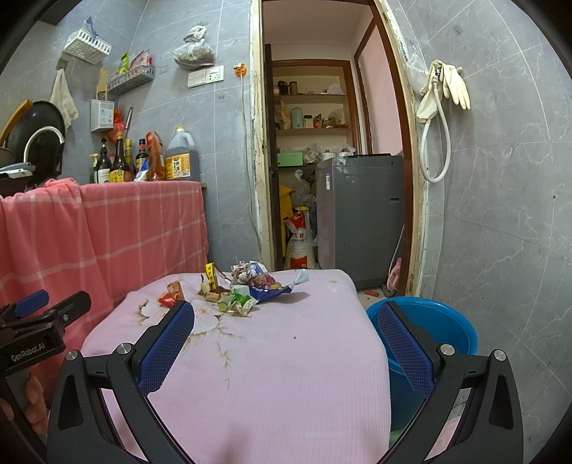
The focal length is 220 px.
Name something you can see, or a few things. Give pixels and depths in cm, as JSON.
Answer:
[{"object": "table", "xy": [286, 357], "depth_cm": 22.3}, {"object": "blue basin", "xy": [440, 321], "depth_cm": 40.8}]

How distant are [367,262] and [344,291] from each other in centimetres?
101.3

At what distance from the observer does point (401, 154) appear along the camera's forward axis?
46.22 inches

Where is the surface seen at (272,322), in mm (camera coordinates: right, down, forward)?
(-16, 120, 294)

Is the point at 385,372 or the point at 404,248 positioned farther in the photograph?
the point at 404,248

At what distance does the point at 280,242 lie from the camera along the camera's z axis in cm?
177.5

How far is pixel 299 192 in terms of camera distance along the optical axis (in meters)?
1.85

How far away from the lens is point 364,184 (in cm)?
119.2

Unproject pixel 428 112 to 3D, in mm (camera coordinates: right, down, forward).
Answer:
(578, -503, 628)

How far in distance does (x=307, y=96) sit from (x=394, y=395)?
2304mm

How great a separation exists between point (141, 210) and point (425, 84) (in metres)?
1.10

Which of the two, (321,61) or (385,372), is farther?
(321,61)

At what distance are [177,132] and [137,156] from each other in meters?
0.22

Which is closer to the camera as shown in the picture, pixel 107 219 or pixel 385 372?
pixel 385 372

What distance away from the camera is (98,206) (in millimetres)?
295

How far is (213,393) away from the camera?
169 millimetres

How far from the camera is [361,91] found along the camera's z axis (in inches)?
65.76

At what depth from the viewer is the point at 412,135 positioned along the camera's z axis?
797 millimetres
